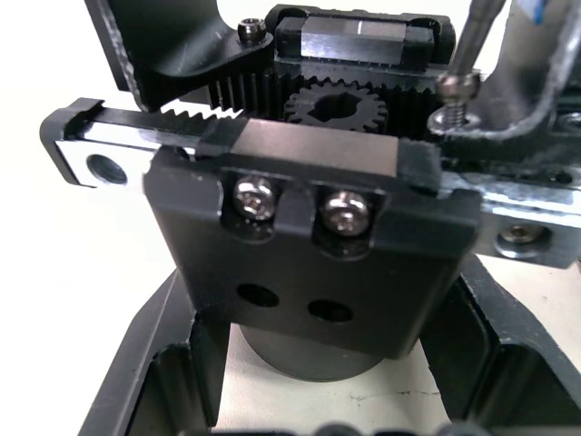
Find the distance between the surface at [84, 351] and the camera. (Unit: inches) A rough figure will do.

That's 4 inches.

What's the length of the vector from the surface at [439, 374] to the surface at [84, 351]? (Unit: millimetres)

~84 millimetres

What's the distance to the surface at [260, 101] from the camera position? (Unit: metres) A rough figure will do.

It's about 0.07 metres away.

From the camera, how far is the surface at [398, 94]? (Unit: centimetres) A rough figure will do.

Depth: 6 centimetres.

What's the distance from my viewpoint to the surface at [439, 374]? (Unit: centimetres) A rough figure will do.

7 centimetres or so.

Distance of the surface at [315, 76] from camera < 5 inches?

yes

